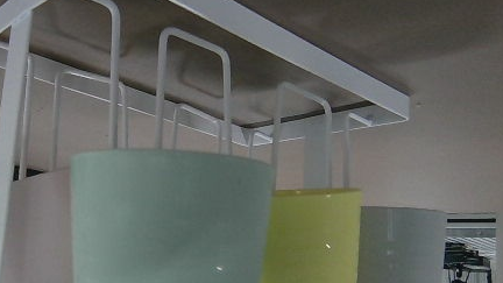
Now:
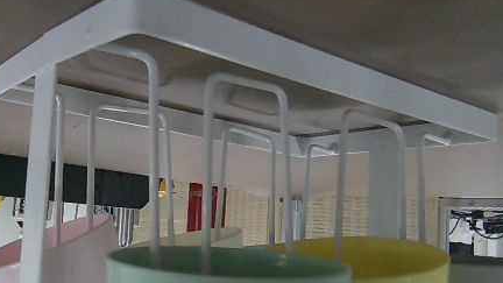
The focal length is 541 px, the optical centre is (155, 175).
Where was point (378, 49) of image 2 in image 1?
[304, 13]
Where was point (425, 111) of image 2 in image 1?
[346, 82]
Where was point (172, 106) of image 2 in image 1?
[131, 84]
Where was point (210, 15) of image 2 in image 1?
out of view
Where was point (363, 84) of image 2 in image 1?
[293, 48]
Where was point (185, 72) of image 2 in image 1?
[143, 40]
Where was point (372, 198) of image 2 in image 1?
[306, 177]
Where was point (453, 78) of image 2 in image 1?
[367, 50]
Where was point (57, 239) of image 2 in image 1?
[22, 181]
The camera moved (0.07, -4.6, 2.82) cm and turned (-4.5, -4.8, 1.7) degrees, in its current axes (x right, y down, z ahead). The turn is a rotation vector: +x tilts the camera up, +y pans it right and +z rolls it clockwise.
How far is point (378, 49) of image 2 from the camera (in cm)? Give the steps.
Same point in image 1: (304, 13)
Lens distortion: small
Corrected for the turn = (304, 13) rotated by (4.5, 4.8, -1.7) degrees = (353, -45)
Shift in y = -45 - 49 = -94 px
Pixels from centre = -45 - 175 = -220 px
Depth = (focal length · move down - pixels from centre · move ahead) / shift = (541 · (-4.6) - (-220) · 2.82) / (-94) = (-2488.6 - (-620.4)) / (-94) = -1868.2 / (-94) = 19.9 cm
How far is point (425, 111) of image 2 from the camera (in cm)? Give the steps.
Same point in image 1: (346, 82)
Lens distortion: small
Corrected for the turn = (346, 82) rotated by (4.5, 4.8, -1.7) degrees = (399, 27)
Shift in y = 27 - 111 = -84 px
Pixels from centre = 27 - 175 = -148 px
Depth = (focal length · move down - pixels from centre · move ahead) / shift = (541 · (-4.6) - (-148) · 2.82) / (-84) = (-2488.6 - (-417.36)) / (-84) = -2071.24 / (-84) = 24.7 cm
